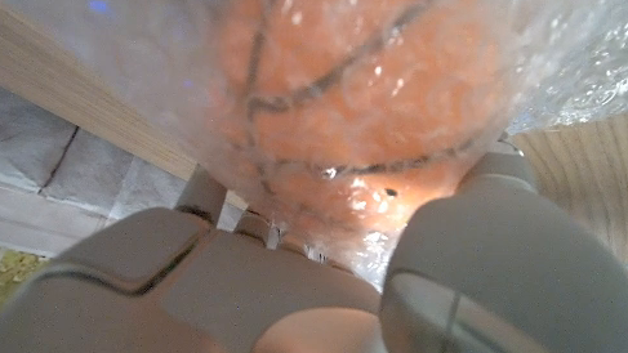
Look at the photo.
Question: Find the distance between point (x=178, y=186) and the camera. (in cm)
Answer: Somewhere near 44.3 cm.

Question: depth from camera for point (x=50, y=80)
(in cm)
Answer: Roughly 28.5 cm from the viewpoint.

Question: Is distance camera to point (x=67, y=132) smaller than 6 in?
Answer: No

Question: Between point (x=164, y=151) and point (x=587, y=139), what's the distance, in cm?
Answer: Around 41.8 cm, point to point.

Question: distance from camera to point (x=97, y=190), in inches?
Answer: It's 14.6 in away.

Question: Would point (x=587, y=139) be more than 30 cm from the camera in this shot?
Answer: No

